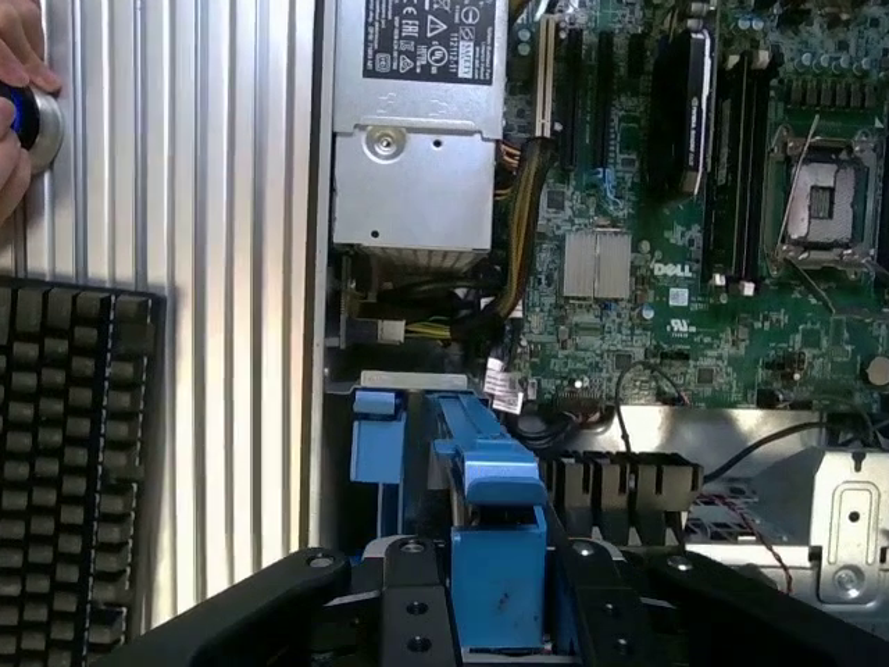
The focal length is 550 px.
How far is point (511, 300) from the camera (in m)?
0.29
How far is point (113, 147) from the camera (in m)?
0.37
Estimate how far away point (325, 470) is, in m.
0.22
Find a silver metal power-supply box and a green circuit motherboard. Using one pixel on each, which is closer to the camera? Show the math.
Silver metal power-supply box: pixel (421, 63), depth ≈ 21.2 cm
Green circuit motherboard: pixel (742, 285), depth ≈ 35.5 cm
Depths: 21.2 < 35.5
Closer: silver metal power-supply box
